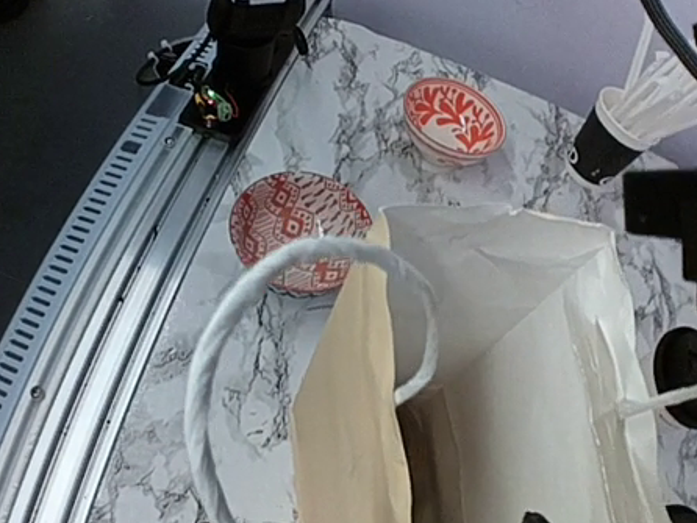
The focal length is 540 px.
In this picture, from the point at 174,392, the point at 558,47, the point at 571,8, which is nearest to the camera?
the point at 174,392

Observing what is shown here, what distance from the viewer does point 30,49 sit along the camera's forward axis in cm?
54.3

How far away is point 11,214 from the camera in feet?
1.434

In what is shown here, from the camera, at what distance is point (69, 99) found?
518 mm

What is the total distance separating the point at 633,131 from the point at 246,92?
0.427 meters

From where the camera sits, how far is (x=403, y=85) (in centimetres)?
64.2

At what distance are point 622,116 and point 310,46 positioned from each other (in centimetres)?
38.2

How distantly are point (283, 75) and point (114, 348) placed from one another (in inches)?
14.34

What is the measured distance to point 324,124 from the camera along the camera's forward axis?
0.574m

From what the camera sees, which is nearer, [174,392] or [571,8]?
[174,392]

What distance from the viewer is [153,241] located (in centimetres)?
45.9

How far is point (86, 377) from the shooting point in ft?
1.267

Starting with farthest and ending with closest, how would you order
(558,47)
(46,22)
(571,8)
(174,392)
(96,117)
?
(558,47) > (571,8) > (46,22) > (96,117) > (174,392)

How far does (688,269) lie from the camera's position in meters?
0.087

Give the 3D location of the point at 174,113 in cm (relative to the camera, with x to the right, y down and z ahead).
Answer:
(-18.5, -15.7, 53.7)

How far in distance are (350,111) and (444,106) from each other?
0.349 ft

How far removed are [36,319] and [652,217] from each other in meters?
0.445

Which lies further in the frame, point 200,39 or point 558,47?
point 558,47

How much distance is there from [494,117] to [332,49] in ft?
0.738

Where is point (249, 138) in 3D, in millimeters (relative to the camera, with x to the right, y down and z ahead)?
(-103, -127, 542)

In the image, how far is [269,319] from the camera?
0.447m

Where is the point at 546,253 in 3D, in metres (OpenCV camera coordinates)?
(0.088, -0.004, 0.230)

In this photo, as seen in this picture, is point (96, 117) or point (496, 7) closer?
point (96, 117)
